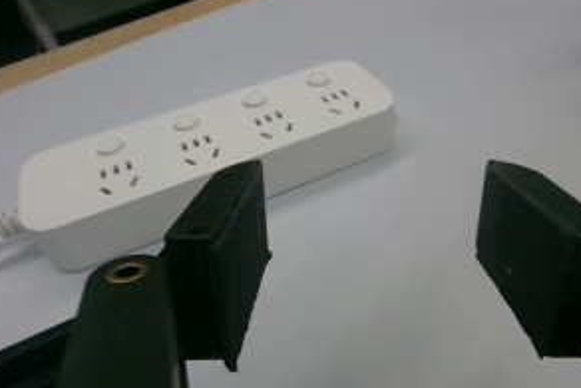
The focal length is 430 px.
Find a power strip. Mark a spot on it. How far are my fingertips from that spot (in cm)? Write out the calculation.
Where the fingertips would meet: pixel (363, 194), depth ≈ 10.8 cm
Power strip: pixel (108, 186), depth ≈ 21.5 cm
Ahead = object depth − fingertip depth = 21.5 − 10.8 = 10.7 cm
Right of the fingertips ≈ -12.3 cm
Down from the fingertips ≈ -0.9 cm
Distance = √(ahead² + right² + down²) = √(10.7² + (-12.3)² + (-0.9)²) = 16.3 cm
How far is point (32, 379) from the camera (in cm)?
6.6
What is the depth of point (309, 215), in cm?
23.8
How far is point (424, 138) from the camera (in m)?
0.28
